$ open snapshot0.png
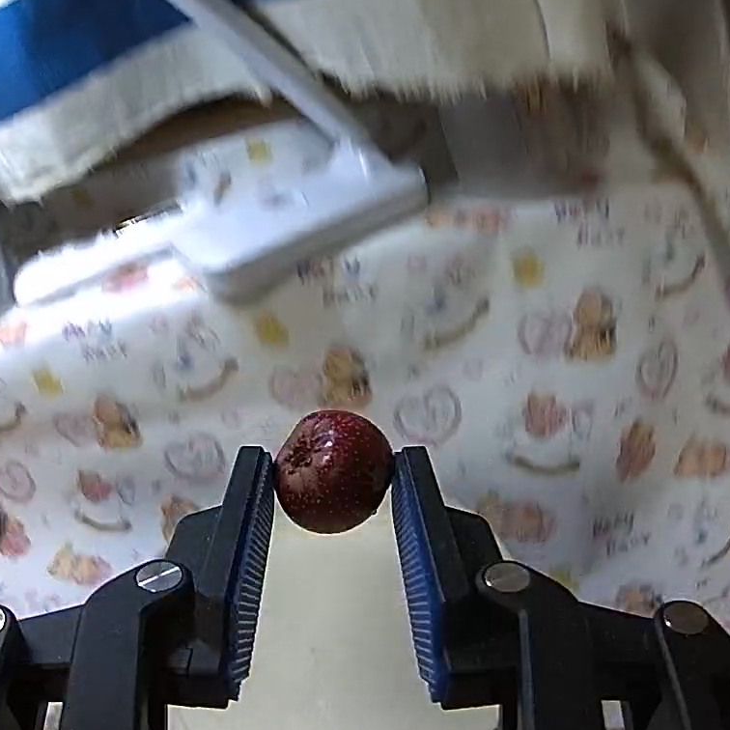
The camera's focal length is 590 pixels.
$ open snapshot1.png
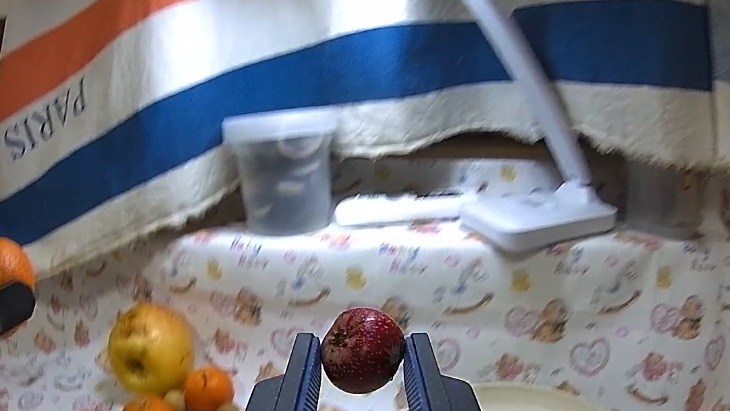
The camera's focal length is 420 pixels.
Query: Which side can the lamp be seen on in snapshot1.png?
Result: Right
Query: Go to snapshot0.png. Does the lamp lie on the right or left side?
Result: Left
